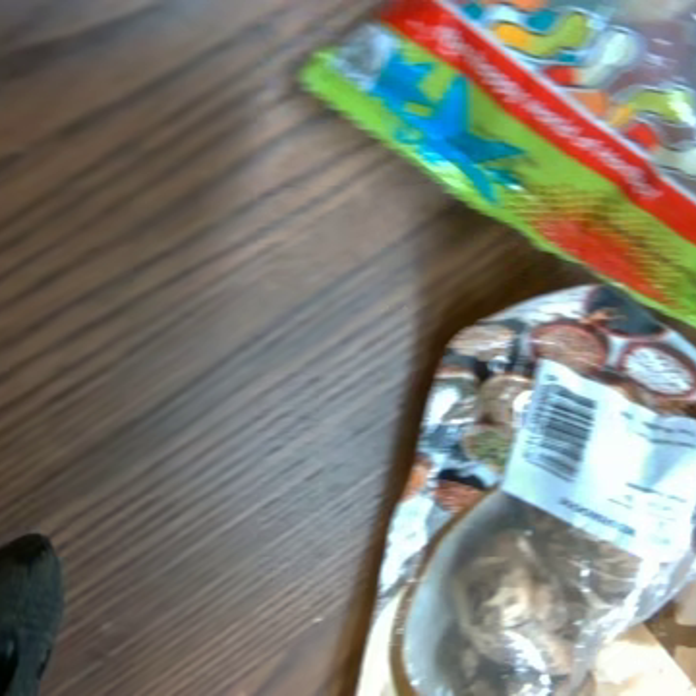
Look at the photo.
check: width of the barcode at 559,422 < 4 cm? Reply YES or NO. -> YES
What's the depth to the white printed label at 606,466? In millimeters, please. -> 159
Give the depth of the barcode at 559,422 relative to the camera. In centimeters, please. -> 16.1
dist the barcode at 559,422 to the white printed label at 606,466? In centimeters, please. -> 1.6
